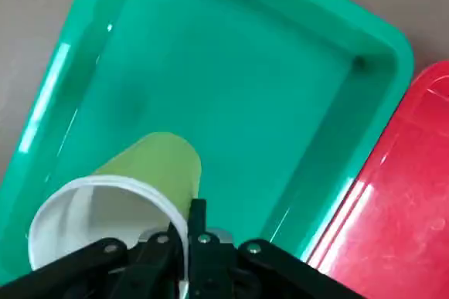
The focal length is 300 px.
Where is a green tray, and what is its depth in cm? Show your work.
Pixel: (195, 38)
Endpoints: (45, 78), (340, 197)
Size in the image = sqrt((340 - 45)^2 + (197 - 78)^2) = 318 px
Physical size: about 25.3 cm
Depth = focal length * physical size / size in the image = 300 * 25.3 / 318 = 23.9 cm
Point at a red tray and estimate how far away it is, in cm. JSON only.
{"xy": [386, 245], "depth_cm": 30.5}
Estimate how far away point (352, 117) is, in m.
0.259
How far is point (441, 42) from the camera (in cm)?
27.2
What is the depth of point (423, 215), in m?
0.302
